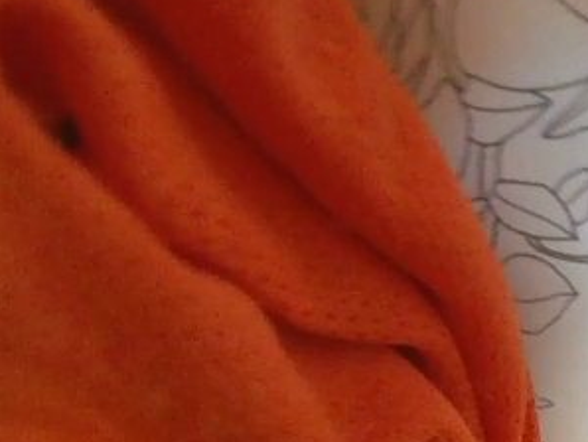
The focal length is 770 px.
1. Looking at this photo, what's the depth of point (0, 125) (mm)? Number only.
67
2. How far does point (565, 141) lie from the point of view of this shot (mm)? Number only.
69
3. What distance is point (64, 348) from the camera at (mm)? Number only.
70
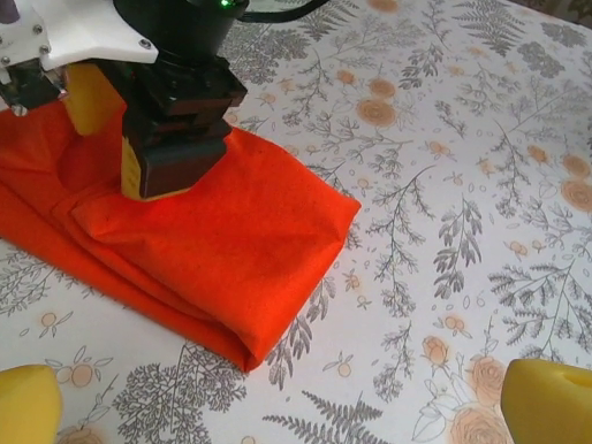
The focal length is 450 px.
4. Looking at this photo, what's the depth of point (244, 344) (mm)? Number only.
272
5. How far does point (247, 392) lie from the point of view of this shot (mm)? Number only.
262
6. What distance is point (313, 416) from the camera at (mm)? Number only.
262
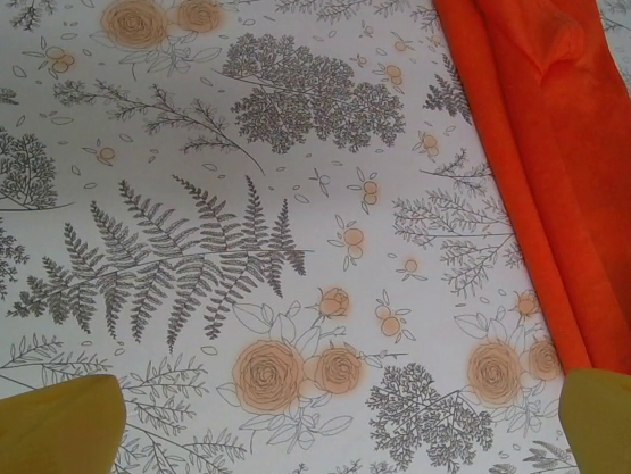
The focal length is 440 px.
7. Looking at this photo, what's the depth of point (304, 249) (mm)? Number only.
276
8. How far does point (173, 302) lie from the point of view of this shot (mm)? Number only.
252
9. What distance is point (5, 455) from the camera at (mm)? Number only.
66
